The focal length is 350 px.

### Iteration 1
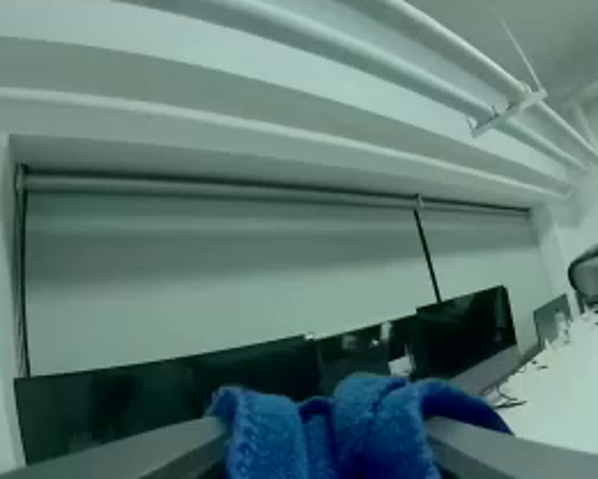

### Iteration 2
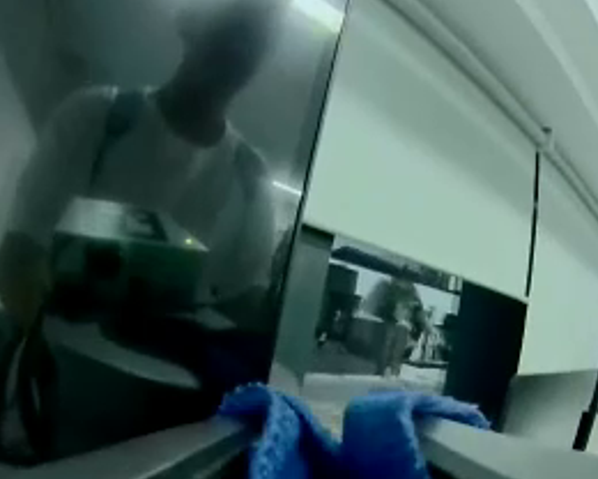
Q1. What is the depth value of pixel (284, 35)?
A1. 0.12 meters

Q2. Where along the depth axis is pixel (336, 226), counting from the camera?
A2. 0.61 meters

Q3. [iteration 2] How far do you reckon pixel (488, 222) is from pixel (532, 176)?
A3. 0.38 meters

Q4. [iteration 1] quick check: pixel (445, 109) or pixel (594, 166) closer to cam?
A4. pixel (445, 109)

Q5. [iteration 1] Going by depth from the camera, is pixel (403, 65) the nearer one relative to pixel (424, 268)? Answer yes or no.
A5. yes

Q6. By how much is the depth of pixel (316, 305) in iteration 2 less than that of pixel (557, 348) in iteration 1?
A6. 1.04 meters

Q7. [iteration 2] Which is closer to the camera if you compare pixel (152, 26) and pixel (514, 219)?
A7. pixel (152, 26)

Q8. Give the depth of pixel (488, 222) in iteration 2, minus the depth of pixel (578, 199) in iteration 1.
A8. -2.14 meters

